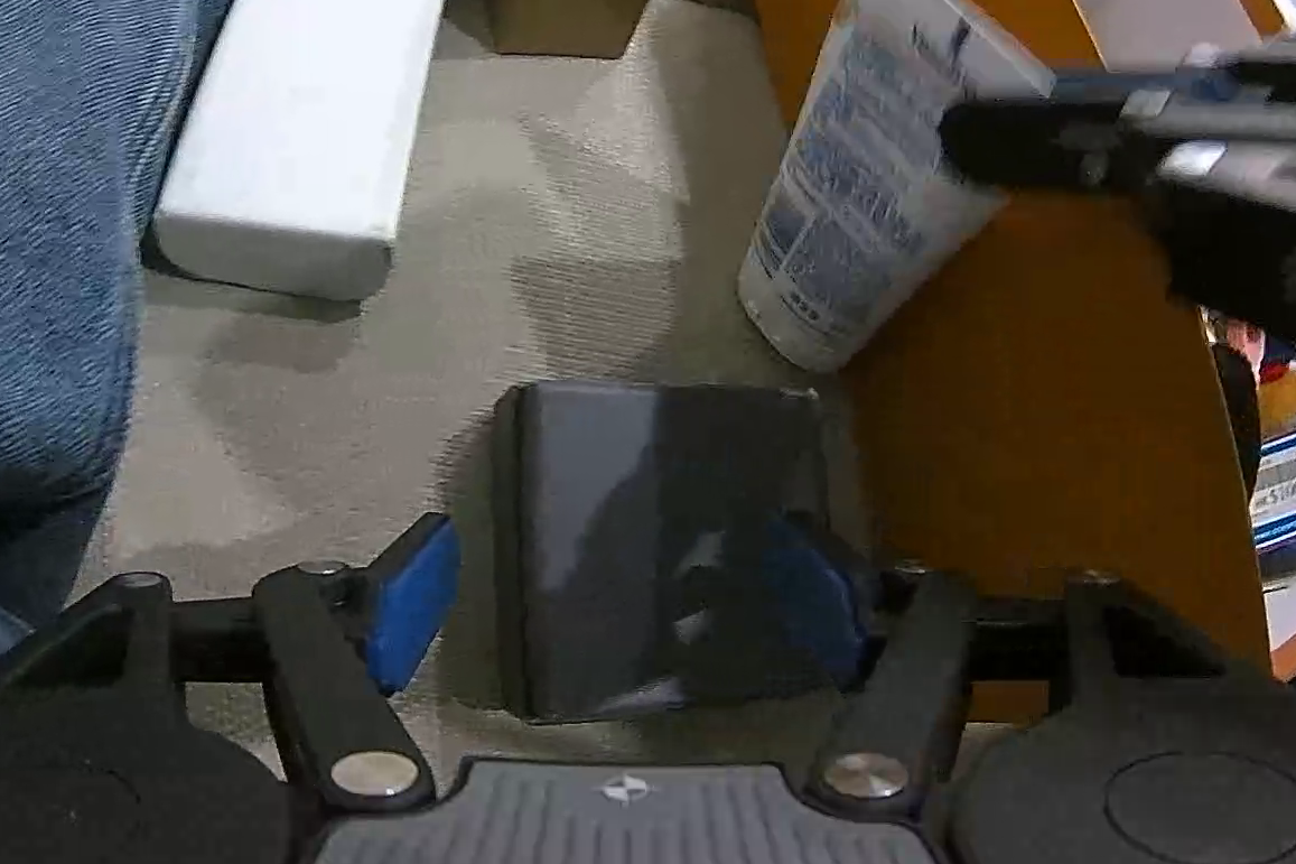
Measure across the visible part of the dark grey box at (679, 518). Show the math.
True size ≈ 7.3 cm
Edges: (676, 387), (684, 709)
Apparent size = √((684 − 676)² + (709 − 387)²) = 322 px
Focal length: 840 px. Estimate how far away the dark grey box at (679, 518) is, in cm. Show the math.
Distance = focal length × true size ÷ apparent size = 840 × 7.3 ÷ 322 = 19.0 cm
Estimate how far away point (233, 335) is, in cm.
19.0
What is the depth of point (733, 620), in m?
0.177
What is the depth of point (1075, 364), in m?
0.161
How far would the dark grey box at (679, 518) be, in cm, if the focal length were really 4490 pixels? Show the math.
Distance = focal length × true size ÷ apparent size = 4490 × 7.3 ÷ 322 = 101.8 cm
